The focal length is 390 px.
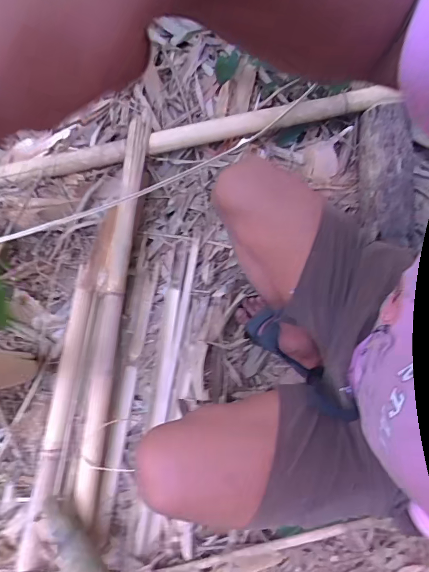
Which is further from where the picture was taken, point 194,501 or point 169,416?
point 169,416

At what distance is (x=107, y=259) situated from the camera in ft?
2.96

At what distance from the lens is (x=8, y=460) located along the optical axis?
84.4 cm

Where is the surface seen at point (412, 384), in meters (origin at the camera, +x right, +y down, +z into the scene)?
(0.136, 0.068, 0.266)

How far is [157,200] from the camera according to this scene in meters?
0.98

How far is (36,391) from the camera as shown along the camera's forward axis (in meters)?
0.88

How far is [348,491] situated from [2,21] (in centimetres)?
56.6

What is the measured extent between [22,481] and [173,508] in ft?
1.77

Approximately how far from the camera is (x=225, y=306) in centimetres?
89.3

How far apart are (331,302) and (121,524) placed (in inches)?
25.32

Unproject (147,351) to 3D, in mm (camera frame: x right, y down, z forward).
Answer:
(-155, 151, 896)

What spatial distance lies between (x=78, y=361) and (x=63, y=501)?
28.0 centimetres

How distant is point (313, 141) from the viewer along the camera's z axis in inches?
36.72

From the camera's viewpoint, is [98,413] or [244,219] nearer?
[244,219]

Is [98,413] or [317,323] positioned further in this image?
[98,413]

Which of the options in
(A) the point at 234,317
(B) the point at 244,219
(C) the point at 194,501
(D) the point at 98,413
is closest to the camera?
(C) the point at 194,501

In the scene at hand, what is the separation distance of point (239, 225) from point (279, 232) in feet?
0.21

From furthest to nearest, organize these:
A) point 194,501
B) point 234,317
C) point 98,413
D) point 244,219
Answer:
point 234,317 → point 98,413 → point 244,219 → point 194,501

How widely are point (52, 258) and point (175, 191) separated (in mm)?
343

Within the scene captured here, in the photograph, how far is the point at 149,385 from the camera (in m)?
0.87

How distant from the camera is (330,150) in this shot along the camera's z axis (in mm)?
915

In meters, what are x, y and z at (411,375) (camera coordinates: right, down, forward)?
(0.140, 0.063, 0.273)

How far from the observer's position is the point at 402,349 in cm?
31.2
